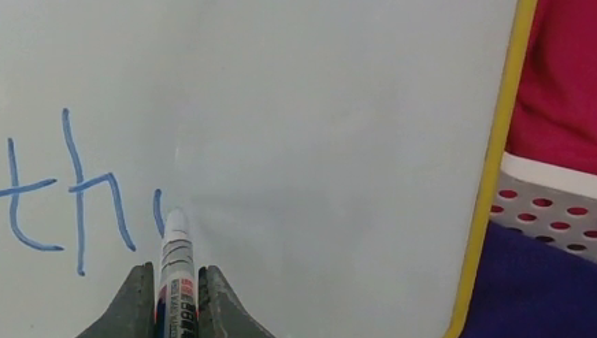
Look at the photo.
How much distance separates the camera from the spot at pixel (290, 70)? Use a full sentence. The spot at pixel (290, 70) is at a depth of 21.7 centimeters.
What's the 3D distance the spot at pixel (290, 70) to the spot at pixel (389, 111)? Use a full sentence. Between the spot at pixel (290, 70) and the spot at pixel (389, 111), the distance is 4.0 centimeters.
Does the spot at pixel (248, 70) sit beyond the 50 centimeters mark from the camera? no
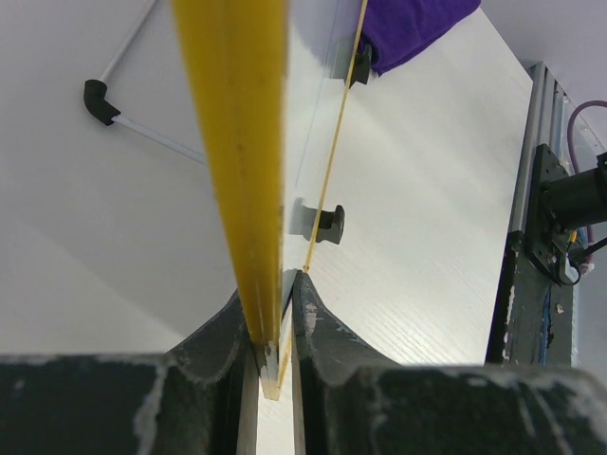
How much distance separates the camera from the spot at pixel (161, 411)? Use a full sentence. The spot at pixel (161, 411) is at a depth of 3.2 centimeters.
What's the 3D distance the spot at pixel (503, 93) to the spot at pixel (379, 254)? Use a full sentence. Between the spot at pixel (503, 93) and the spot at pixel (379, 254), the distance is 35.6 centimeters.
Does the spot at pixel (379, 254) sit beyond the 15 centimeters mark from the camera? yes
